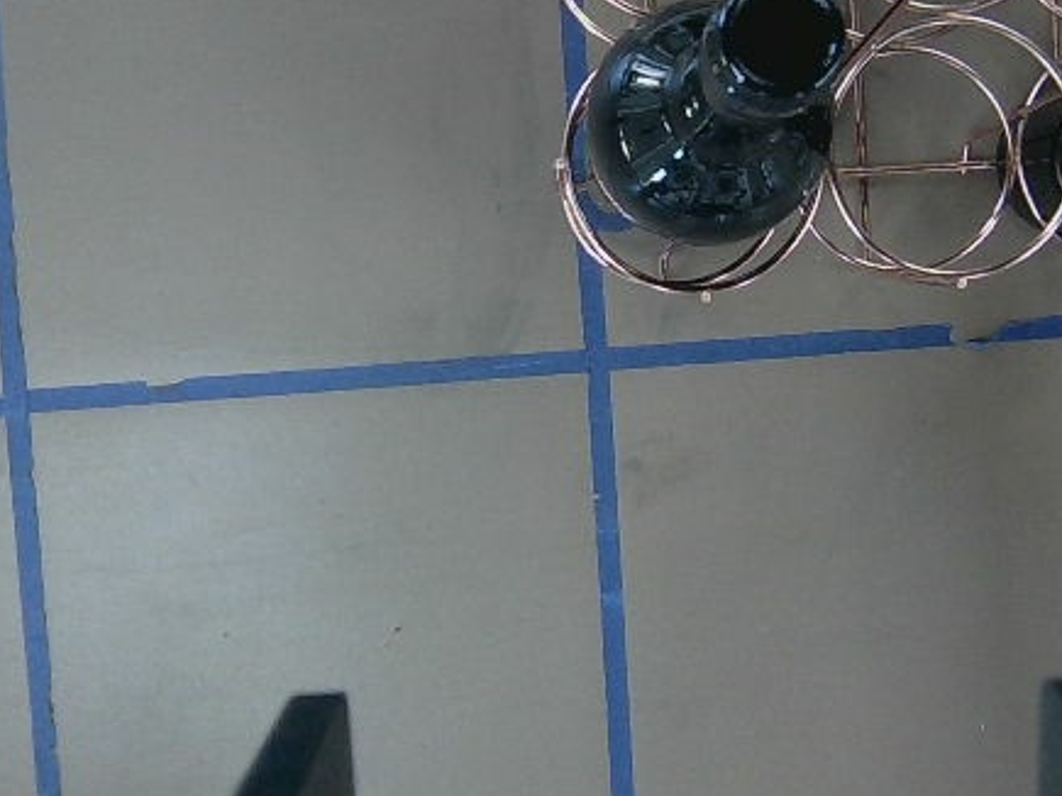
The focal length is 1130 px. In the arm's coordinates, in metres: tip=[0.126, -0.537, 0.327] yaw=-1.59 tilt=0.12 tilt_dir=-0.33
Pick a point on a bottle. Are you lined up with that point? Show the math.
Bottle: pixel (726, 101)
Going straight down, the gripper lands at: (608, 447)
Gap right in the picture ≈ 0.019 m
Gap up in the picture ≈ 0.101 m
Picture right, in the arm's axes = (cos(yaw), sin(yaw)) = (cos(-1.59), sin(-1.59)) = (-0.019, -1.000)
Picture up, in the arm's axes = (-sin(yaw), cos(yaw)) = (1.000, -0.019)
Move = gap right · picture right + gap up · picture up = 0.019 · (-0.019, -1.000) + 0.101 · (1.000, -0.019) = (0.101, -0.021) m
New position = tip + move = (0.126, -0.537) + (0.101, -0.021) = (0.227, -0.558) m
Distance to move = √(0.101² + (-0.021)²) = 0.103 m
Lined up (within 0.02 m)? 0.103 ≥ 0.02, so no
